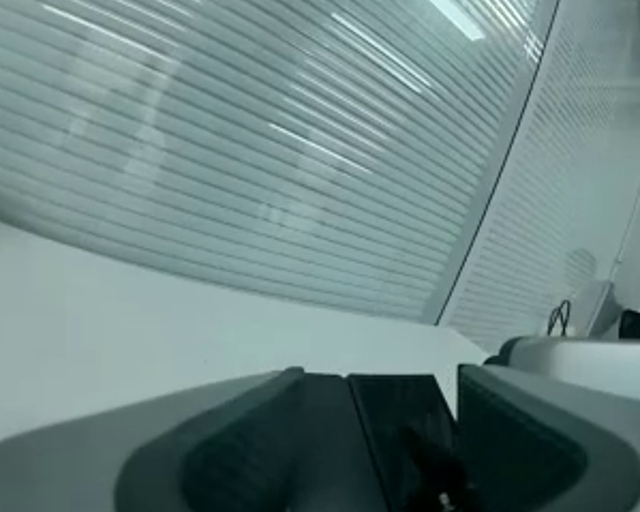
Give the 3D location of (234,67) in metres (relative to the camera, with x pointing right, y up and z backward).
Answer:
(-0.124, 0.249, -0.393)

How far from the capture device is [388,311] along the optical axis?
658mm

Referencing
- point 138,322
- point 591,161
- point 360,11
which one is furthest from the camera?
point 591,161

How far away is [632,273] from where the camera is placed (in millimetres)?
1276

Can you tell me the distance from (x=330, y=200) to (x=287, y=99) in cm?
17.3

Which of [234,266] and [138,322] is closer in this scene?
[138,322]

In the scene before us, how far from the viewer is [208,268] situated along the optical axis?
1.604 feet

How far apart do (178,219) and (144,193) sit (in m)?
0.058

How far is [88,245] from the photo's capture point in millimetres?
408

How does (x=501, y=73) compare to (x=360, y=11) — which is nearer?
(x=360, y=11)

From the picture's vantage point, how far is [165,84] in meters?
0.371

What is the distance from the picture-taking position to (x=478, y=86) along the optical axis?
1.773 ft

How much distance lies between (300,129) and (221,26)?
182mm

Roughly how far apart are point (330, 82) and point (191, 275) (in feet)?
1.171

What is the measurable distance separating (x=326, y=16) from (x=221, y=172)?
0.279m

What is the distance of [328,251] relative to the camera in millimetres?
558

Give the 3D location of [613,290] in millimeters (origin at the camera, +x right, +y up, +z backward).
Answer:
(1401, -220, -1193)

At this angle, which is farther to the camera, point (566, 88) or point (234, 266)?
point (566, 88)

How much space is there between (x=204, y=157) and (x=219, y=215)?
0.279 ft

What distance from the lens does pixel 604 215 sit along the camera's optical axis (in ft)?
2.985

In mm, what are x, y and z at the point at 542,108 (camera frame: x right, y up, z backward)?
(527, 347, -602)

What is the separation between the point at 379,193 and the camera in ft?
1.814

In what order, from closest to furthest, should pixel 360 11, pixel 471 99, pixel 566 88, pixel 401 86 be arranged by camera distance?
1. pixel 360 11
2. pixel 401 86
3. pixel 471 99
4. pixel 566 88
